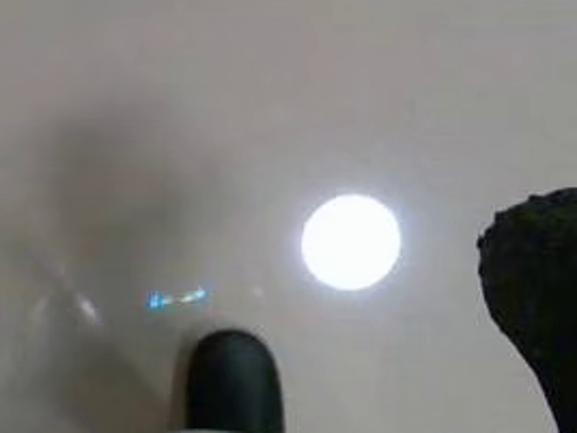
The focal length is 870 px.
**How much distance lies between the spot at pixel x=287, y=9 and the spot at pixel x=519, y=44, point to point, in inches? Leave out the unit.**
6.7

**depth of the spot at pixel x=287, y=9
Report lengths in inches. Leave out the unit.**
25.2

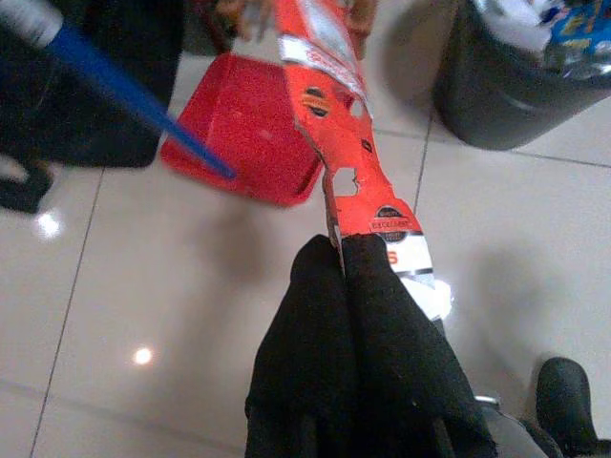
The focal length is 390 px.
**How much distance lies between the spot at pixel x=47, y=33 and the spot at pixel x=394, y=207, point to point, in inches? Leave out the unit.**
9.3

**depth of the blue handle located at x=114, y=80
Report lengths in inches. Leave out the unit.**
11.1

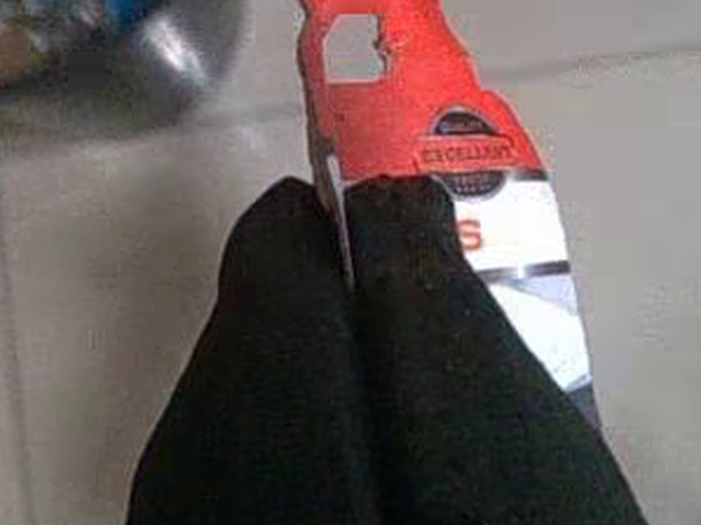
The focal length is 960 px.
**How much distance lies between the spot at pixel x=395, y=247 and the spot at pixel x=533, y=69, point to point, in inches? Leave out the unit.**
22.9

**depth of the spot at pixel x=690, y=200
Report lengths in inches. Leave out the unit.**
25.3

